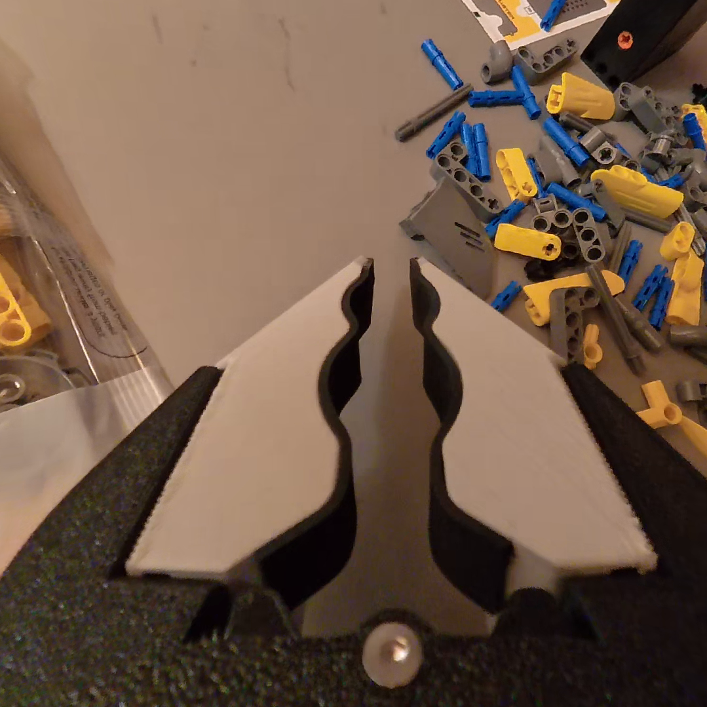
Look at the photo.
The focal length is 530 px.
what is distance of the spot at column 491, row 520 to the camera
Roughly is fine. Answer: Around 7 centimeters.
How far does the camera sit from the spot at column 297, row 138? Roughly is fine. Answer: Around 19 centimeters.
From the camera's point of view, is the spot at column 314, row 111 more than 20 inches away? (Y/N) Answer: N.
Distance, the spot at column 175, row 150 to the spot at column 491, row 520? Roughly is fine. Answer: Around 16 centimeters.
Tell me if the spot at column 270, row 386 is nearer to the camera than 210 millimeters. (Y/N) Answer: Y.
